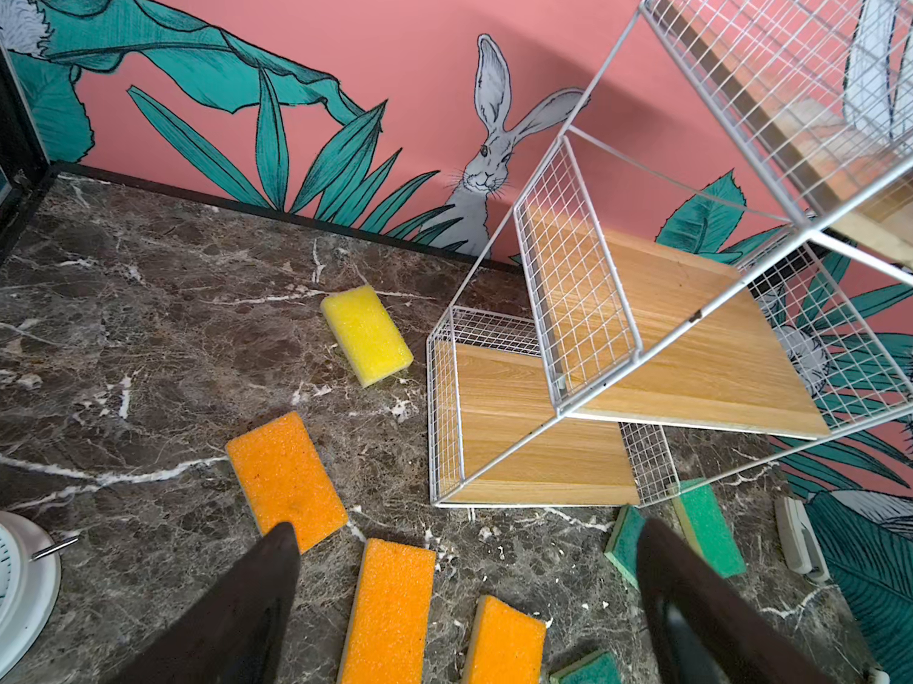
(1) Left or right: where is the orange sponge at (288, 489) relative to the jaws?
A) left B) right
Solution: A
(2) What forward advance puts the fingertips level with the orange sponge at (288, 489)?
A) 31.6 centimetres B) 13.6 centimetres C) 20.7 centimetres D) 48.0 centimetres
Solution: C
